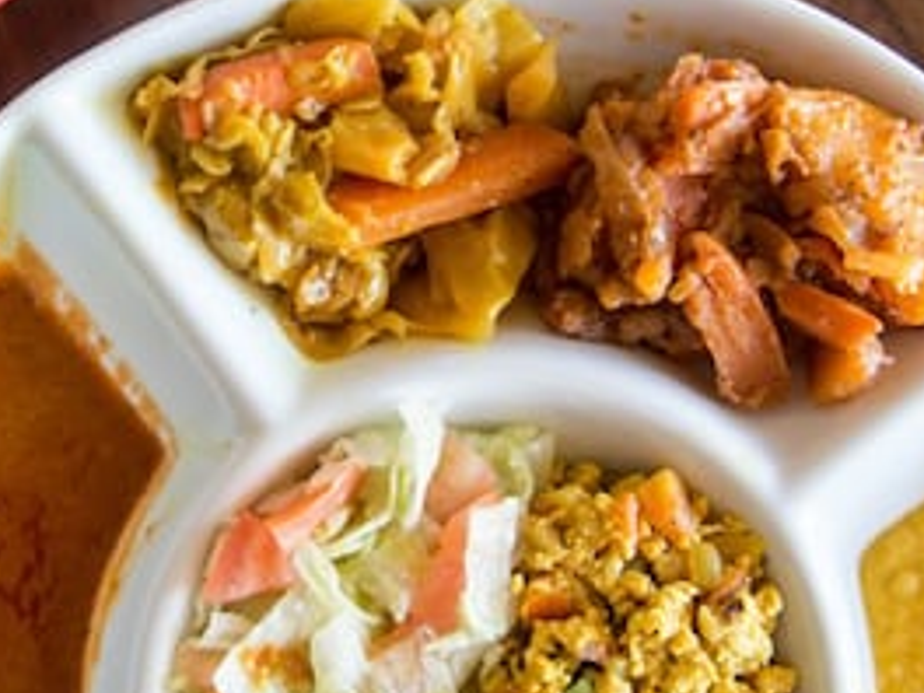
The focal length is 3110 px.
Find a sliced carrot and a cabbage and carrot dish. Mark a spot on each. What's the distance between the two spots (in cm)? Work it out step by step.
Sliced carrot: at (460, 187), depth ≈ 55.5 cm
Cabbage and carrot dish: at (369, 159), depth ≈ 54.8 cm
Difference across the image ≈ 1.7 cm
Depth difference = 55.5 − 54.8 = 0.7 cm
Total distance = √(difference across the image² + depth difference²) = √(1.7² + 0.7²) = 1.8 cm
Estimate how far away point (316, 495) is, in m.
0.559
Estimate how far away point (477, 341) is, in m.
0.563
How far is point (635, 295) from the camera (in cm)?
55.0
